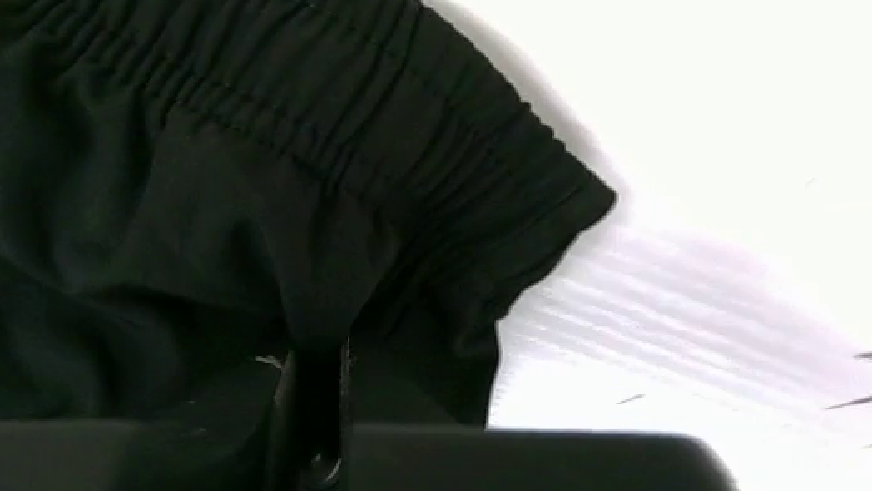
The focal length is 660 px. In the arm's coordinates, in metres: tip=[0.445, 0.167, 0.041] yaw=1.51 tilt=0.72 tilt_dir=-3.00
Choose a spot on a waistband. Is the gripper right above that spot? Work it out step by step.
Waistband: at (307, 80)
Where the gripper would land: (350, 279)
Error right in the image: about -0.002 m
Error up in the image: about 0.050 m
Image right, in the arm's axes = (cos(yaw), sin(yaw)) = (cos(1.51), sin(1.51)) = (0.061, 0.998)
Image up, in the arm's axes = (-sin(yaw), cos(yaw)) = (-0.998, 0.061)
Move = error right * image right + error up * image up = -0.002 * (0.061, 0.998) + 0.050 * (-0.998, 0.061) = (-0.050, 0.001) m
Target = tip + move = (0.445, 0.167) + (-0.050, 0.001) = (0.395, 0.168) m
Distance to move = sqrt((-0.050)^2 + 0.001^2) = 0.050 m
Lined up (within 0.02 m)? 0.050 >= 0.02, so no
